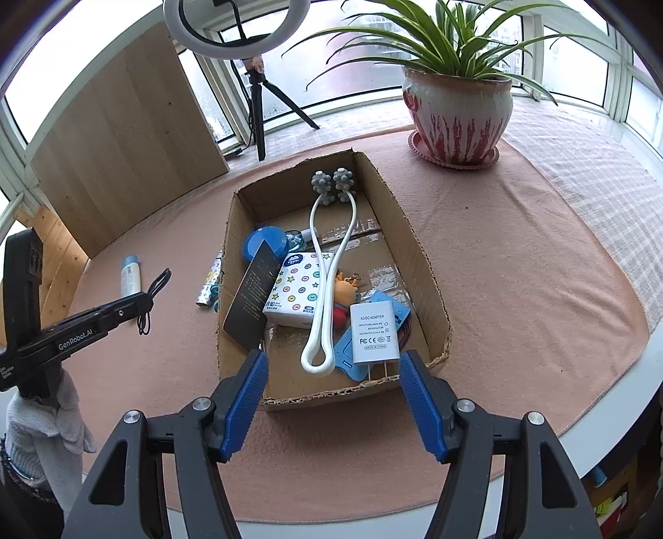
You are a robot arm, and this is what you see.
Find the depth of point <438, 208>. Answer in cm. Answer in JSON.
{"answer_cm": 28.7}
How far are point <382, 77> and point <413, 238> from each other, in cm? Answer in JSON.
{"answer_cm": 57.1}
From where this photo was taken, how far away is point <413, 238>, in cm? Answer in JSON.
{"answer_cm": 19.7}
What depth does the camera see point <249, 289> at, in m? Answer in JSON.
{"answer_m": 0.218}
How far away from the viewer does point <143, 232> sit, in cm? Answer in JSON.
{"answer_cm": 45.9}
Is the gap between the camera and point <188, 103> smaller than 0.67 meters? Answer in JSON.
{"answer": true}
